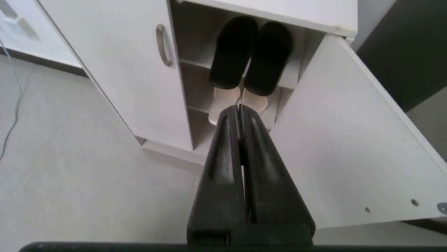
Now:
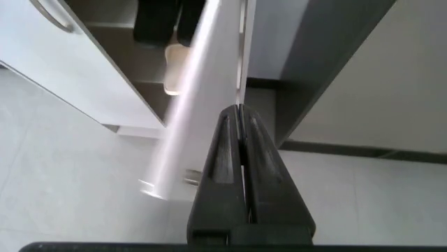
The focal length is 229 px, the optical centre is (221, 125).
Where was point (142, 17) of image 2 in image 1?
[219, 62]
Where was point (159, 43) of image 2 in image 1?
[229, 85]
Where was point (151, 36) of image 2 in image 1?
[224, 78]
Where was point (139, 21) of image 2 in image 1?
[215, 64]
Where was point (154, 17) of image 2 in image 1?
[228, 64]
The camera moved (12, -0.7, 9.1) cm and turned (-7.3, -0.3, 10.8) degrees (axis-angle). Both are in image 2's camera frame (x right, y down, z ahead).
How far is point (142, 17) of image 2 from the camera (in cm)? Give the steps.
Same point in image 1: (219, 62)
Lens distortion: small
Without the rotation = (219, 62) rotated by (7.3, 0.3, -10.8) degrees = (205, 31)
Parallax in x = 205 - 142 = 63 px
Pixels from centre = 205 - 221 = -16 px
Depth = (focal length * move right - pixels from centre * move ahead) / parallax = (229 * 12 - (-16) * 9.1) / 63 = (2748 - (-145.6)) / 63 = 2893.6 / 63 = 45.9 cm
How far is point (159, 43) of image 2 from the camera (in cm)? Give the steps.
Same point in image 1: (229, 85)
Lens distortion: small
Without the rotation = (229, 85) rotated by (7.3, 0.3, -10.8) degrees = (220, 53)
Parallax in x = 220 - 159 = 61 px
Pixels from centre = 220 - 221 = -1 px
Depth = (focal length * move right - pixels from centre * move ahead) / parallax = (229 * 12 - (-1) * 9.1) / 61 = (2748 - (-9.1)) / 61 = 2757.1 / 61 = 45.2 cm
